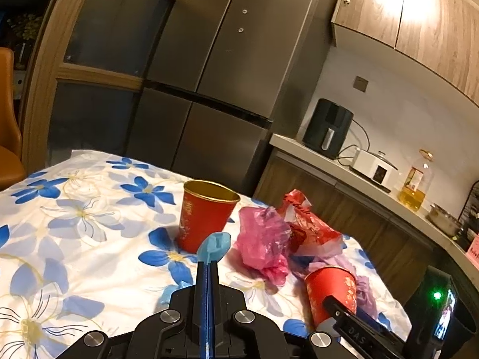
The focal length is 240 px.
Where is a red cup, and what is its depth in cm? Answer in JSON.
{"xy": [209, 203], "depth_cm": 27.7}
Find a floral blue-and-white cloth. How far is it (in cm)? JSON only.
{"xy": [71, 251], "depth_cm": 22.6}
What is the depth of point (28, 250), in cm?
19.7
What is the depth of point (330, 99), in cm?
126.8
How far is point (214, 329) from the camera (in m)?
0.078
